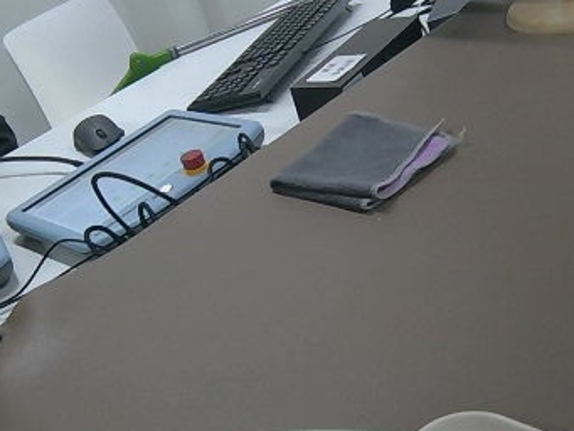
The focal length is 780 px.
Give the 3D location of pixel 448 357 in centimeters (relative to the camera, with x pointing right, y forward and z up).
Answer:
(9.5, 45.3, -8.3)

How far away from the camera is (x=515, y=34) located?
0.860 metres

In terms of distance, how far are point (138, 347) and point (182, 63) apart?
102.8 cm

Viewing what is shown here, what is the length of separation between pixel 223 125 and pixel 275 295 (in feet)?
1.814

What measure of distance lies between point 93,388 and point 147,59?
1091 mm

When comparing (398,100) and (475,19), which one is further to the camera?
(475,19)

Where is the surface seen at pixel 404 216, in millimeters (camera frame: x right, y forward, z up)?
(91, 603, -1)

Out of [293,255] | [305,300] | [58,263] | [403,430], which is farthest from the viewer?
[58,263]

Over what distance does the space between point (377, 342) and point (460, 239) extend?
0.115 m

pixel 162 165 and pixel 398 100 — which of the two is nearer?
pixel 398 100

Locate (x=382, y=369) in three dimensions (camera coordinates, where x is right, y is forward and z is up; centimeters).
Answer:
(5.7, 46.1, -9.2)

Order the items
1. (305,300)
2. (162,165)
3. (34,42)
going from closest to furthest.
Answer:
1. (305,300)
2. (162,165)
3. (34,42)

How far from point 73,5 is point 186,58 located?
81.2 centimetres

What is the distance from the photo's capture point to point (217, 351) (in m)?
0.523

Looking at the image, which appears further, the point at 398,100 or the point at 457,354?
the point at 398,100

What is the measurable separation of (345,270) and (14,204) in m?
0.709

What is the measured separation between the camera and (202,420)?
1.536 ft

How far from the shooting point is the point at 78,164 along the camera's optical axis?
1.146m

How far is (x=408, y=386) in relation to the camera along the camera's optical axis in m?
0.444

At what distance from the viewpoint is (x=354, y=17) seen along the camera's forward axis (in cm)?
142.4

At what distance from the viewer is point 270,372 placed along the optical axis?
48.9 centimetres

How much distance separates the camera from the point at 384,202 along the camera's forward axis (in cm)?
63.0

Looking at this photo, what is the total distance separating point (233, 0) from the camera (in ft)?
8.426
